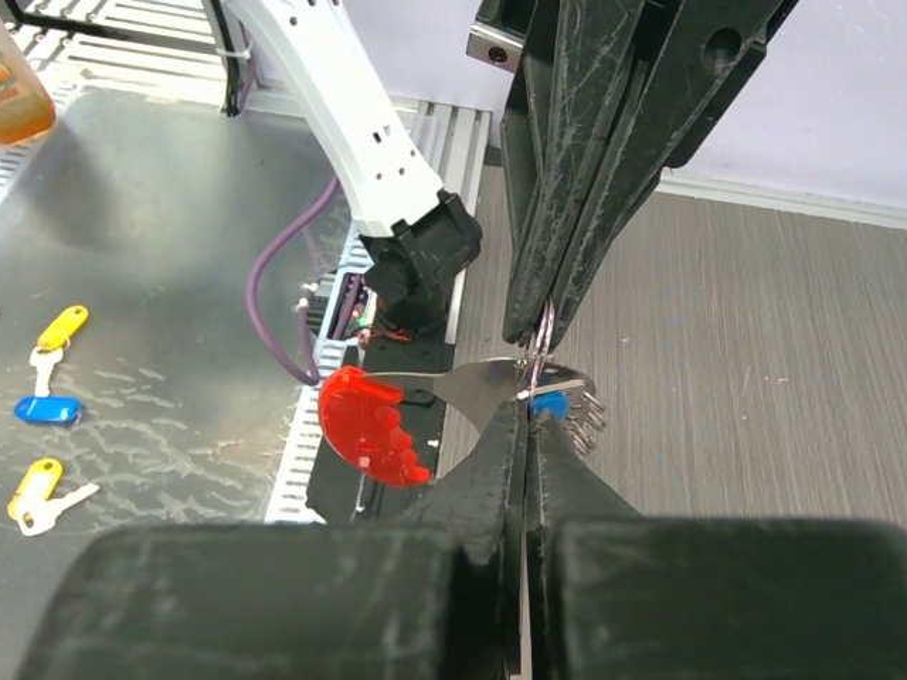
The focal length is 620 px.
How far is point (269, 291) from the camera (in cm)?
59.2
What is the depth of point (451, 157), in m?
0.72
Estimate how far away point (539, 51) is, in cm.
16.8
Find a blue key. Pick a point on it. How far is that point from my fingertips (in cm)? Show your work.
Where the fingertips would meet: at (527, 422), depth ≈ 14.9 cm
Blue key: at (40, 410), depth ≈ 49.5 cm
Forward = object depth - fingertip depth = 49.5 - 14.9 = 34.6 cm
Right of the fingertips ≈ -40.5 cm
Down from the fingertips ≈ 3.3 cm
Distance = sqrt(forward^2 + right^2 + down^2) = sqrt(34.6^2 + (-40.5)^2 + 3.3^2) = 53.4 cm
